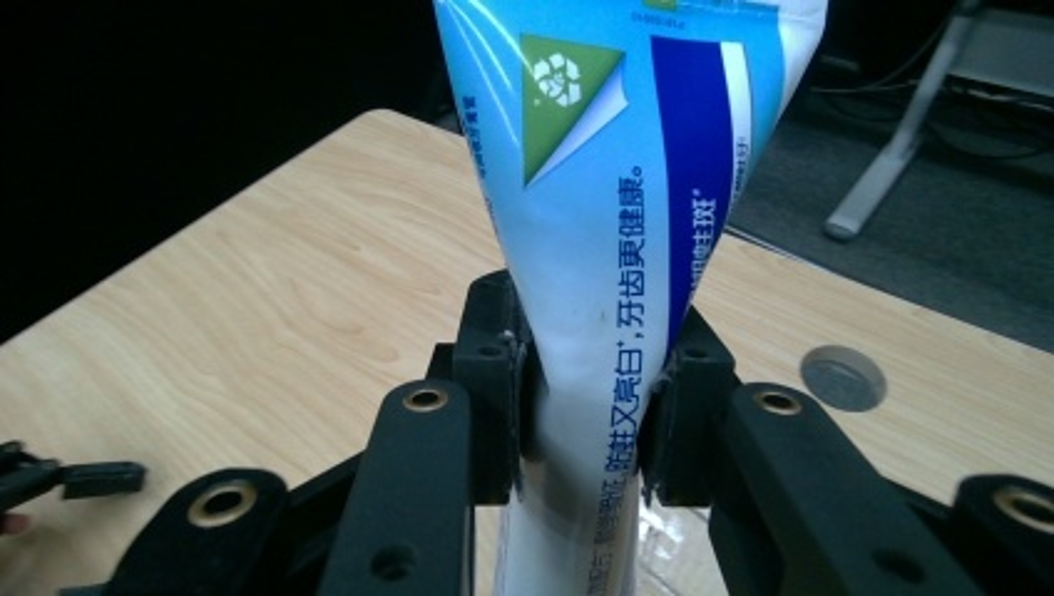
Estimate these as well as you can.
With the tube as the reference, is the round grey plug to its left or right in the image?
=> Right.
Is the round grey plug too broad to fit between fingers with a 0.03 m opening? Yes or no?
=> Yes.
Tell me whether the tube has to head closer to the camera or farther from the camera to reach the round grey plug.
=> Farther.
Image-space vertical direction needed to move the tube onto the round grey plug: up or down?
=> Down.
